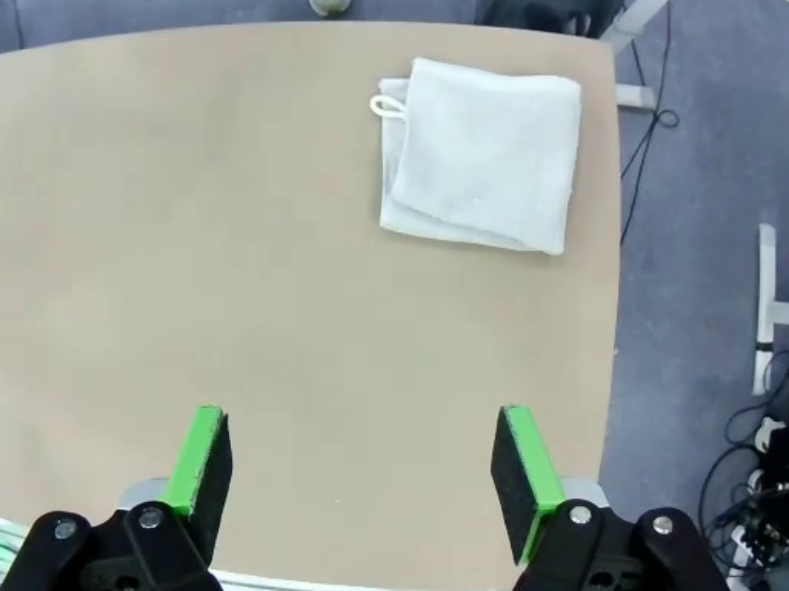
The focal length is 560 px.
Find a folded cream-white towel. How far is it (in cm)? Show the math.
Pixel: (482, 154)
Endpoints: (382, 142), (574, 168)
Apparent size = √((574 - 382)² + (168 - 142)²) = 194 px
Actual size ≈ 18.9 cm
Depth = focal length · actual size / apparent size = 560 · 18.9 / 194 = 54.6 cm
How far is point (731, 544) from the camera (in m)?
1.335
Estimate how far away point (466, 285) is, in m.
0.533
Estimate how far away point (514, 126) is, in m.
0.498
